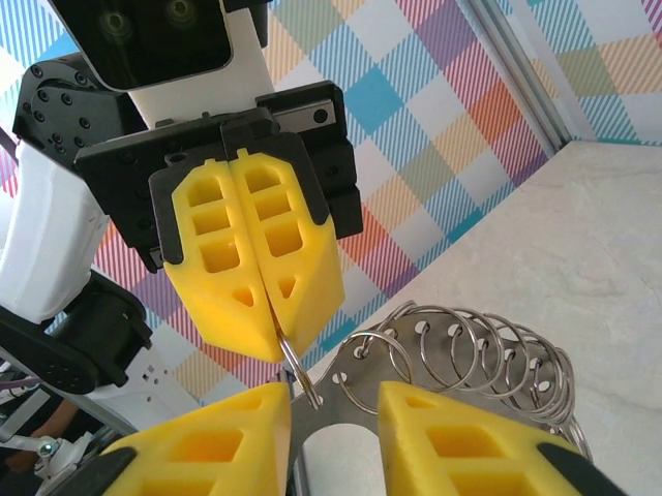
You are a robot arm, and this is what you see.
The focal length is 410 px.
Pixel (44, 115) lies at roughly 225 mm from the camera.
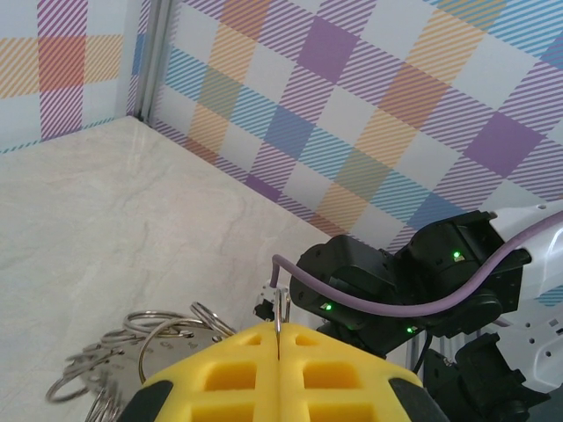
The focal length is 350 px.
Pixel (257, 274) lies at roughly 552 mm from the camera.
